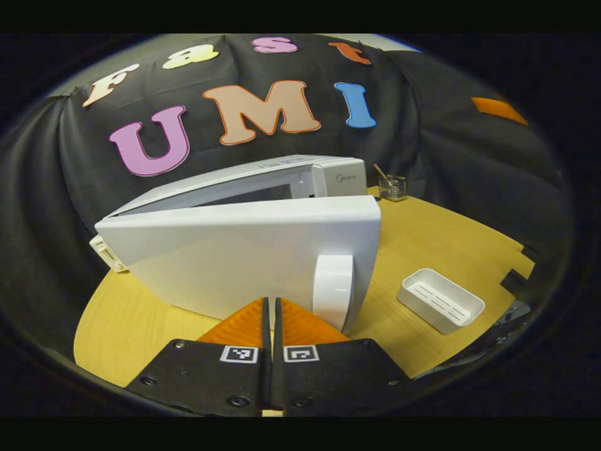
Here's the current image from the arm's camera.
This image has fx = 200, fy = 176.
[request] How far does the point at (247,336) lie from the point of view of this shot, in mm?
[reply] 82 mm.
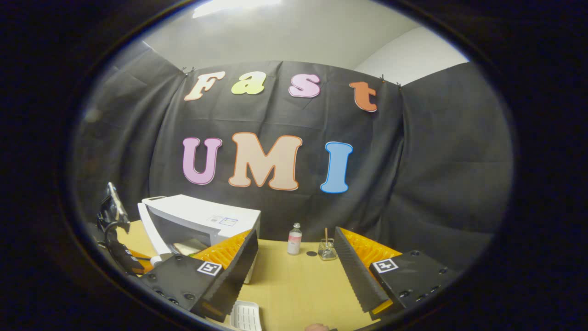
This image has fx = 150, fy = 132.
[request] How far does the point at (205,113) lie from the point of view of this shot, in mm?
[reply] 720 mm.
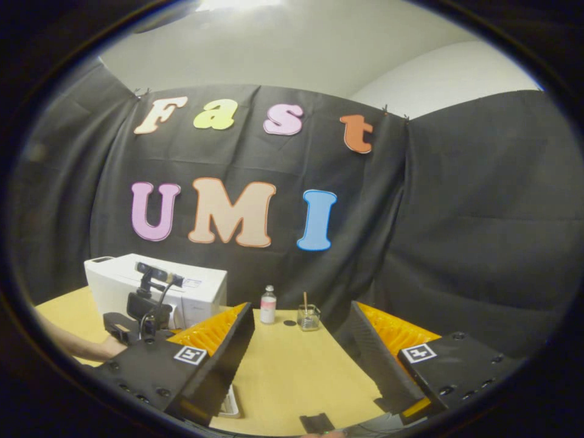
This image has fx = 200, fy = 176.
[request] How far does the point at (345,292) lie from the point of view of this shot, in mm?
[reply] 905 mm.
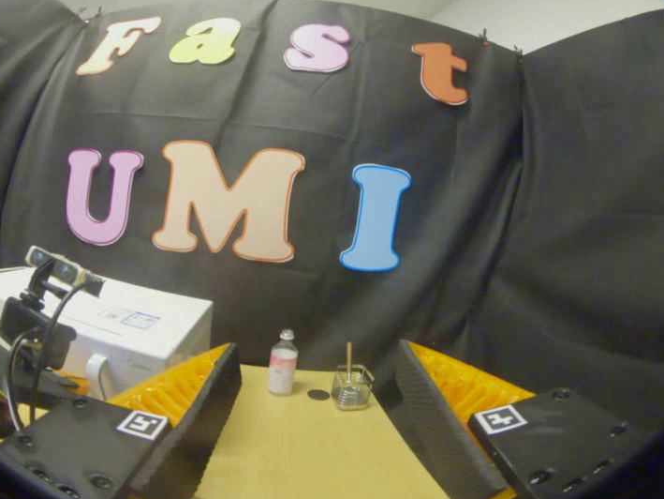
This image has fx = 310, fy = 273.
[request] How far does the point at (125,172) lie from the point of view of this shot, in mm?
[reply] 632 mm.
